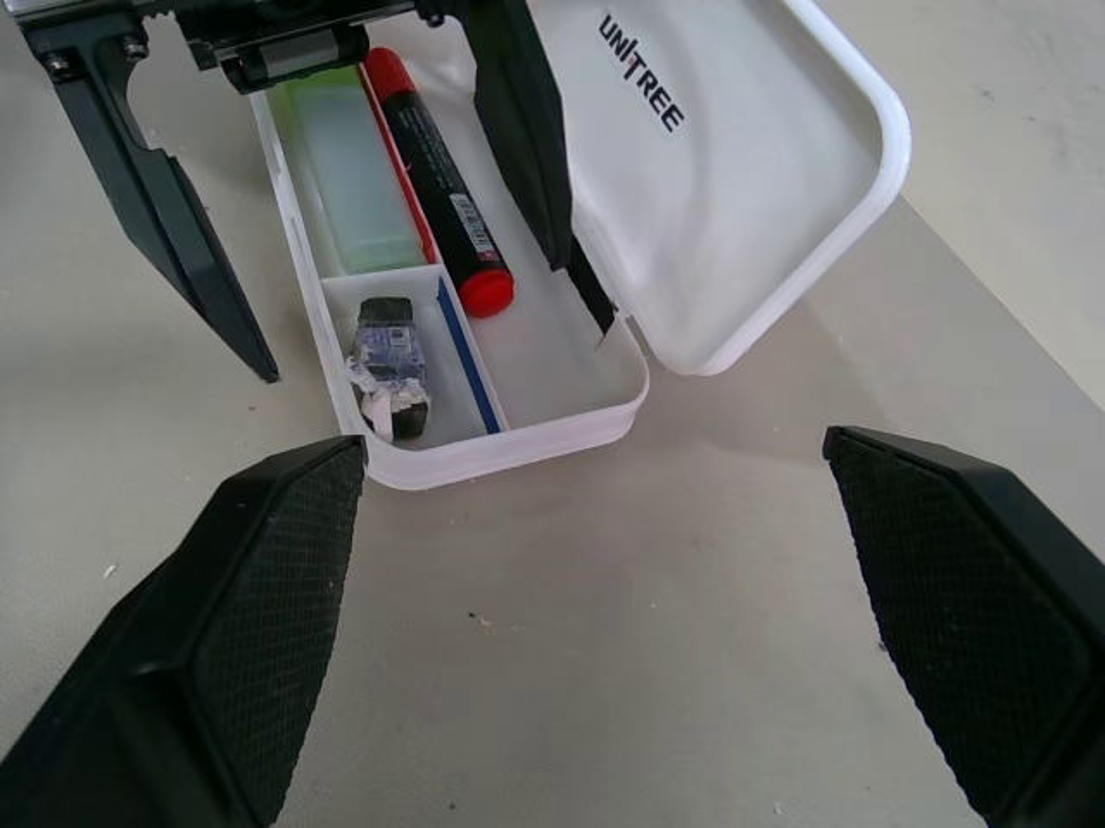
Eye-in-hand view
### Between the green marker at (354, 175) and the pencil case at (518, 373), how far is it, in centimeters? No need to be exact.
9 cm

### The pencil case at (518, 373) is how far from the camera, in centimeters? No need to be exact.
21 cm

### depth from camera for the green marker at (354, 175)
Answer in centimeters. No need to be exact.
22 cm

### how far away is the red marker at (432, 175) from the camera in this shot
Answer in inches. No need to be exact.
9 in

